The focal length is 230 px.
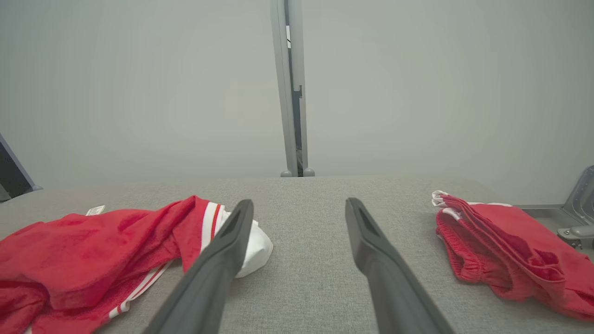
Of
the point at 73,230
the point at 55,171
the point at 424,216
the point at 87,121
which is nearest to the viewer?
the point at 73,230

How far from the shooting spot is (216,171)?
0.788 meters

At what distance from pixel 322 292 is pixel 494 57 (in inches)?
29.18

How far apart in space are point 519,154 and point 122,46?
47.53 inches

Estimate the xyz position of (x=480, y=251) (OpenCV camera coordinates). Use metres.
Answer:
(0.193, 0.069, 0.237)

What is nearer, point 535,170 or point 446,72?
point 446,72

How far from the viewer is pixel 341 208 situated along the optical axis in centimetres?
35.9

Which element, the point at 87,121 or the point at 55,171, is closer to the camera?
the point at 87,121

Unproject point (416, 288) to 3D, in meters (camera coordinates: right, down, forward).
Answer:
(0.034, 0.029, 0.064)

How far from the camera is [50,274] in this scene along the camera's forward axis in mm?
204

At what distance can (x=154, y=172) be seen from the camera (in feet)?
2.613

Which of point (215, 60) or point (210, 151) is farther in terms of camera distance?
point (210, 151)

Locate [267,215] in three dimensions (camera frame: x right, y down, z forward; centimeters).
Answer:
(-4.5, 4.5, 34.9)

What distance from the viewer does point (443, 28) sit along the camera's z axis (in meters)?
0.552

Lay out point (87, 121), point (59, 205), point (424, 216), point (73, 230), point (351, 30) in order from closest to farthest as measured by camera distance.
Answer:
point (73, 230) < point (424, 216) < point (59, 205) < point (351, 30) < point (87, 121)

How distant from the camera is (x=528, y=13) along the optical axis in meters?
0.516

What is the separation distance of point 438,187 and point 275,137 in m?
0.473

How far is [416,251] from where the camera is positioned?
0.274 m

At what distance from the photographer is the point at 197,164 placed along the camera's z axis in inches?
30.58

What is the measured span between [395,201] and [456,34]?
50.4 cm

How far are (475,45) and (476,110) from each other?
17.3 cm

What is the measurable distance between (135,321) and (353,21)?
705 mm

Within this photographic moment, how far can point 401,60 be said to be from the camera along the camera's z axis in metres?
0.594
